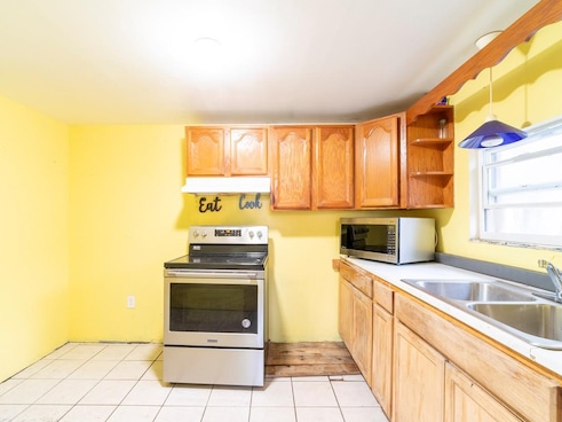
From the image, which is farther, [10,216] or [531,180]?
[10,216]

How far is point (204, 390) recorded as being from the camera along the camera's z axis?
78.9 inches

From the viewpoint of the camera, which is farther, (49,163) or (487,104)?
(49,163)

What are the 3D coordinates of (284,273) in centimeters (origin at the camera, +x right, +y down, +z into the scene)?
(3, 63, 278)

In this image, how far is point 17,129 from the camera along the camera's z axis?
2219 mm

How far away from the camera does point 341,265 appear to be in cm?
262

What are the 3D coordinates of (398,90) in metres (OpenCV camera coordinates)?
(0.88, -0.91, 2.16)

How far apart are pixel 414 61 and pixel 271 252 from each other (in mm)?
1910

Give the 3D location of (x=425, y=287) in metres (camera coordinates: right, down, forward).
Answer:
(0.78, 0.42, 1.53)

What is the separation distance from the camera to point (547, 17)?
1121 mm

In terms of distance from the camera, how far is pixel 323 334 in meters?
2.78

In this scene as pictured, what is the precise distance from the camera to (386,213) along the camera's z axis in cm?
280

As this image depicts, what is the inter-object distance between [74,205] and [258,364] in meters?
2.38

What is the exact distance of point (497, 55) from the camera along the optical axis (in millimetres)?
1358

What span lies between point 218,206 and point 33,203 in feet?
5.23

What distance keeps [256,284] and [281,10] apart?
1.65 metres

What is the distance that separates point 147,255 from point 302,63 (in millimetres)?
2250

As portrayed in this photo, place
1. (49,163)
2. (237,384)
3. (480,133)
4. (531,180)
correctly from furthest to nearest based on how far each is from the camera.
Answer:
1. (49,163)
2. (237,384)
3. (531,180)
4. (480,133)

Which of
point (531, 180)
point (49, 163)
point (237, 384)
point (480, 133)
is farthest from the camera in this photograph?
point (49, 163)

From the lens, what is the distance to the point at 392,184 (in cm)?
227

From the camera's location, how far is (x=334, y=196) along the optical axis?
8.34 ft

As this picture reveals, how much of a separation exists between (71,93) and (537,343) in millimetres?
2933
